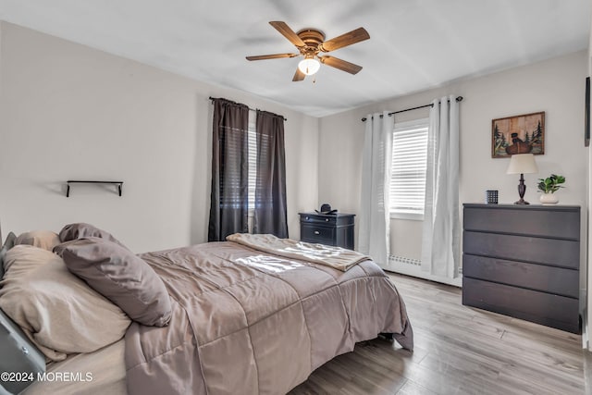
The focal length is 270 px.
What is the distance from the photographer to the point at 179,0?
2.03 meters

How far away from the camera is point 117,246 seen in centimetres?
130

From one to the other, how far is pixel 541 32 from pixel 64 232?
414cm

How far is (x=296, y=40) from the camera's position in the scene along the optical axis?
220 centimetres

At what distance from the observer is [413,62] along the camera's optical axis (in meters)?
2.95

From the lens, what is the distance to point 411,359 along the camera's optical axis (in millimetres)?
1978

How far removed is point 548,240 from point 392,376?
76.3 inches

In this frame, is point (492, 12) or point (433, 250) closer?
point (492, 12)

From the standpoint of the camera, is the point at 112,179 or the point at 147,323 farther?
the point at 112,179

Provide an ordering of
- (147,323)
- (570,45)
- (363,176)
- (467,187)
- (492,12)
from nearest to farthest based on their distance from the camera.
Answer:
1. (147,323)
2. (492,12)
3. (570,45)
4. (467,187)
5. (363,176)

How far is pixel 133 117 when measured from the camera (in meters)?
2.96

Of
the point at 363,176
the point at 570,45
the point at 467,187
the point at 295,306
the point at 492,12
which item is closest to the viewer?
the point at 295,306

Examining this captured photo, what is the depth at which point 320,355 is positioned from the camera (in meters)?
1.60

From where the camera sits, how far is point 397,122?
4.04 meters

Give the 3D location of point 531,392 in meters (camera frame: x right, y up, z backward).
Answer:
(1.42, -1.17, -1.65)

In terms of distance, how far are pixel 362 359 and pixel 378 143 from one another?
303 centimetres

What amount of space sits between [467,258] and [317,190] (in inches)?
108

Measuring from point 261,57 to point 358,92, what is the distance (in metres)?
1.85

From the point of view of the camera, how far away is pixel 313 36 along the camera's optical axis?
7.68 feet

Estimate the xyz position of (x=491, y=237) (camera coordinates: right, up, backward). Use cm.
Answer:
(197, -40, -276)

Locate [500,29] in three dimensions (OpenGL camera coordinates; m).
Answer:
(1.75, 1.44, -2.35)

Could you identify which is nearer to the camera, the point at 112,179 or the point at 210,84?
the point at 112,179

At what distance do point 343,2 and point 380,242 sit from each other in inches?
123
